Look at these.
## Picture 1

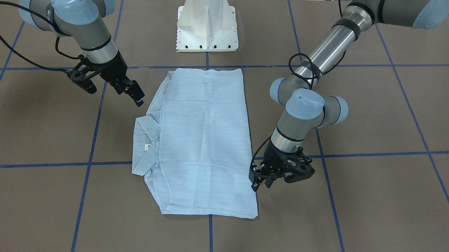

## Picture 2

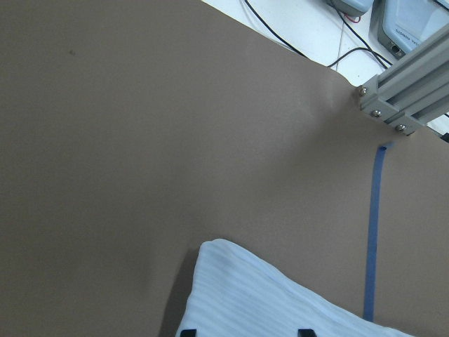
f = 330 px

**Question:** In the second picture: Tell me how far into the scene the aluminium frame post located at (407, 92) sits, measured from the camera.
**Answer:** approximately 29.7 centimeters

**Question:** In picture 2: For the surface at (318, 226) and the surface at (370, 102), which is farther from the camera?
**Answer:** the surface at (370, 102)

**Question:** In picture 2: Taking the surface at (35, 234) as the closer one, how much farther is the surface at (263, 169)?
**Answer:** approximately 7.7 centimeters

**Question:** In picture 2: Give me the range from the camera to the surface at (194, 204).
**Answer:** approximately 23.0 centimeters

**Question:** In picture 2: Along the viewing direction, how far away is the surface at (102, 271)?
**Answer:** approximately 19.3 centimeters

